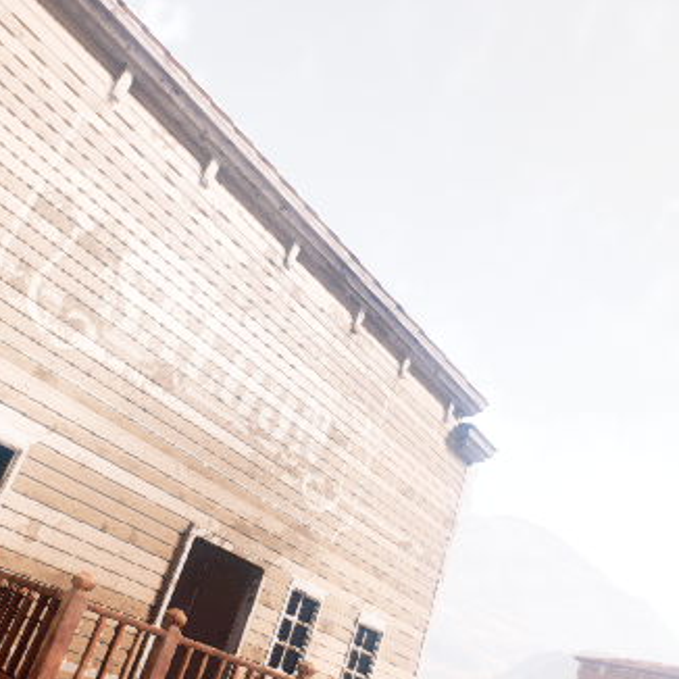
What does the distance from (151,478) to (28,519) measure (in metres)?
1.78

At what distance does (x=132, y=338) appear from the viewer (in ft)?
29.7

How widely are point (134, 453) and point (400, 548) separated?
6.57 meters

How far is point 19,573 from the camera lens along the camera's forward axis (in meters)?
7.47

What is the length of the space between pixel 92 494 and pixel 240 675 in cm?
393

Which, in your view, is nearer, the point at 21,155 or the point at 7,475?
the point at 7,475

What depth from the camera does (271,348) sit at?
11.0 m

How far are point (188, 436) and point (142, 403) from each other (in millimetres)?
908

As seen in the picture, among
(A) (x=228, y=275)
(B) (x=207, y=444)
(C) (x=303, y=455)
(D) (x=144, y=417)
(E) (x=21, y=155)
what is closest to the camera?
(E) (x=21, y=155)

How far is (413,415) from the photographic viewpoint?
14.0 metres

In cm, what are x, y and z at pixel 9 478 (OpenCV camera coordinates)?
(-391, 166, 749)

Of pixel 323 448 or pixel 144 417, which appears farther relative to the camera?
pixel 323 448

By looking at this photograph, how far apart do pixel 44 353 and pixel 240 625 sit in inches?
202

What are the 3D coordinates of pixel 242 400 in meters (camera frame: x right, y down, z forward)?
(-1.56, 1.03, 10.45)

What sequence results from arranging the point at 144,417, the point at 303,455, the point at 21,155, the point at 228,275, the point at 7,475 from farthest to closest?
the point at 303,455, the point at 228,275, the point at 144,417, the point at 21,155, the point at 7,475

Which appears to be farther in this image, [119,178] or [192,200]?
[192,200]

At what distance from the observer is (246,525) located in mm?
10224

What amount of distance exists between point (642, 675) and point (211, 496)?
28.1 meters

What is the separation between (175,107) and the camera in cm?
992

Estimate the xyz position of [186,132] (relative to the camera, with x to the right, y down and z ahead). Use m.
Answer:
(-2.31, -3.00, 10.17)

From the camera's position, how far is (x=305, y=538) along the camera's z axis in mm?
11189

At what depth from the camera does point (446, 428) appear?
1489 cm

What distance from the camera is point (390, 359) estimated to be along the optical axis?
1354cm
